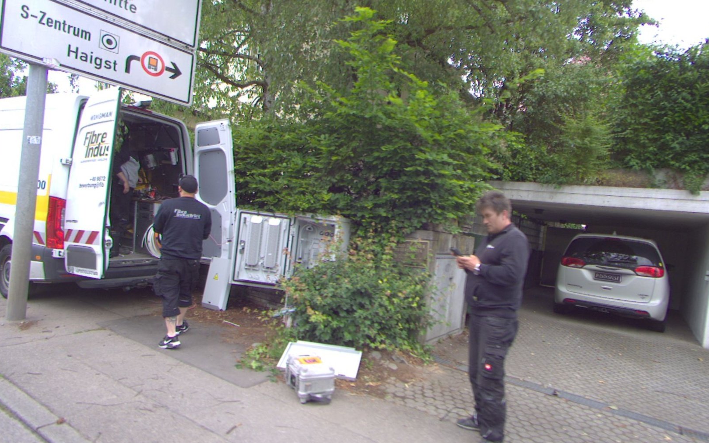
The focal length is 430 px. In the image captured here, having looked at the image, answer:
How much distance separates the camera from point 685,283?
10972mm

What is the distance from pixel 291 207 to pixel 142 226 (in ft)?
7.89

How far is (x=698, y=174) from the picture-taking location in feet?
22.9

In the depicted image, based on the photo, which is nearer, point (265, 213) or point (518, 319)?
point (518, 319)

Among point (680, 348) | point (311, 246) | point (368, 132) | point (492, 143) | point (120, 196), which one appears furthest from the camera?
point (680, 348)

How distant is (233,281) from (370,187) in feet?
7.19

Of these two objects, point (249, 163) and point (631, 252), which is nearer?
point (249, 163)

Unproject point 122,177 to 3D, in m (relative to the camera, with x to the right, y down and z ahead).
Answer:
(-3.19, -0.59, 6.19)

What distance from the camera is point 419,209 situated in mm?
5101

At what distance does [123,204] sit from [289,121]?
261 cm

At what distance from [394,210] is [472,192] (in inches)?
40.0

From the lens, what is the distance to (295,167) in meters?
5.68

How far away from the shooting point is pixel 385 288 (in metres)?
4.45

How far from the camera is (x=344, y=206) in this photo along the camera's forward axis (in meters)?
5.40

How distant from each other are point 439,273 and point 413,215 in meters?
0.78

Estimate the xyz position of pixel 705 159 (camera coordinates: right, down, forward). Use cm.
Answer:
(606, -103, 724)

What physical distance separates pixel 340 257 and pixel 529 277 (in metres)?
2.55

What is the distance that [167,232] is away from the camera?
4365 mm

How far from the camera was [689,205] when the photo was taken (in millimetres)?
6858

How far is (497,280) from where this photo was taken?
2.91 meters

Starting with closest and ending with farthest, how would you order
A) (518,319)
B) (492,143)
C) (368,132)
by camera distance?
(518,319)
(368,132)
(492,143)

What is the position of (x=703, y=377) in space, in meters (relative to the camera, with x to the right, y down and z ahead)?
(4.44, 1.91, 5.22)
